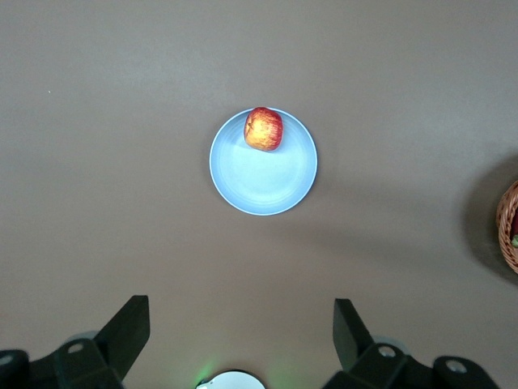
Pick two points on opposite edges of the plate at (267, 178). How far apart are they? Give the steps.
True size: about 20.2 cm
Edge pixels: (210, 161), (316, 161)
Size in pixels = 316 - 210 = 106 px
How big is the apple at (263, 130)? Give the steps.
True size: about 7.0 cm
Edge pixels: (258, 149), (269, 109)
Size in pixels = sqrt((269 - 258)^2 + (149 - 109)^2) = 41 px
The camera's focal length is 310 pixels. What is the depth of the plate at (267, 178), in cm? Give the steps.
Distance = focal length * true size / size in pixels = 310 * 20.2 / 106 = 59.1 cm
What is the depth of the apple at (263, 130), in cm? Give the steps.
Distance = focal length * true size / size in pixels = 310 * 7.0 / 41 = 52.9 cm
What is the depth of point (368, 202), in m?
0.617
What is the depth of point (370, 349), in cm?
10.9
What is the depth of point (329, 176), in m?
0.611
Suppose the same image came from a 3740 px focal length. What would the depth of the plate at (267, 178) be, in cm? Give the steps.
Distance = focal length * true size / size in pixels = 3740 * 20.2 / 106 = 712.7 cm
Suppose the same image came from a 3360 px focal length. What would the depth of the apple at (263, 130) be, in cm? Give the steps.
Distance = focal length * true size / size in pixels = 3360 * 7.0 / 41 = 573.7 cm
